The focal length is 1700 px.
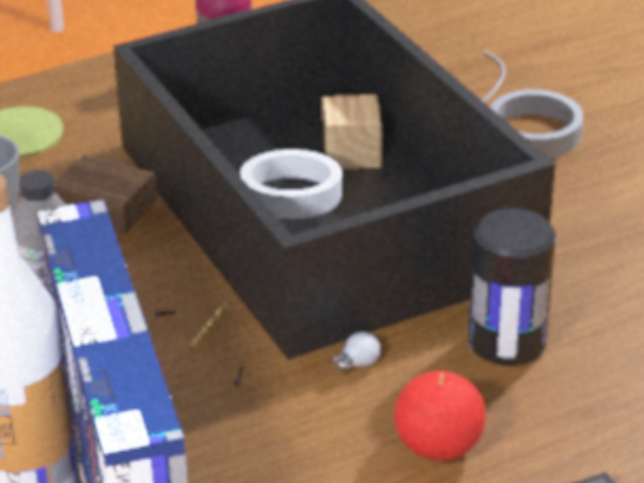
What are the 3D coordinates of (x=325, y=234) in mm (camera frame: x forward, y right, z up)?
(1405, 2, 6)

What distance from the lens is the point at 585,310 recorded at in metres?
1.515

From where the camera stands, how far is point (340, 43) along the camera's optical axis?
5.838 ft

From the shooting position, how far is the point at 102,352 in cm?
116.6

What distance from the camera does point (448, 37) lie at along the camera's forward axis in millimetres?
1909

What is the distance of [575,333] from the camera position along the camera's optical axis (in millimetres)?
1489

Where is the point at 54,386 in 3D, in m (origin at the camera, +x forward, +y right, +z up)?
(1.229, -0.195, -0.106)

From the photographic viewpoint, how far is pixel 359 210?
163.4 centimetres

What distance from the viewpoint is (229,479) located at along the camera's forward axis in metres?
1.343

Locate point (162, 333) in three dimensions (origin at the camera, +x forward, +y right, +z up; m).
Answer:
(1.490, -0.141, -0.081)

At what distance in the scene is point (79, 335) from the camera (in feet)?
3.874

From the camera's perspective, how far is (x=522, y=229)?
1.404 m
